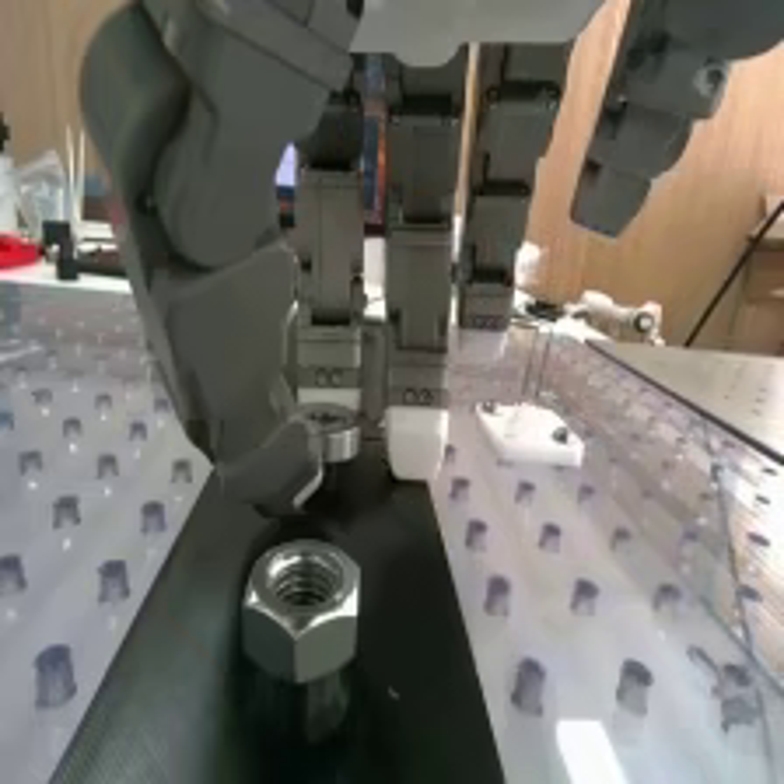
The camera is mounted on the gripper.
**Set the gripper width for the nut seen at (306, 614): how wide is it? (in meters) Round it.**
Roughly 0.02 m.

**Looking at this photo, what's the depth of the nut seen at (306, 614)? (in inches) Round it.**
Roughly 3 in from the viewpoint.

